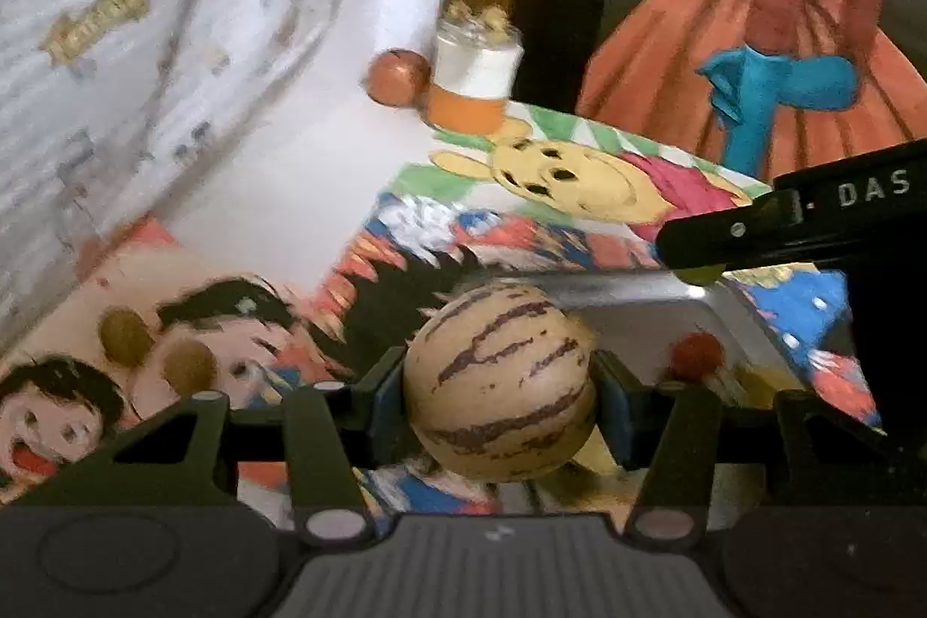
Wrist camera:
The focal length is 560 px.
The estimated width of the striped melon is 46mm.
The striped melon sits 122mm from the camera.
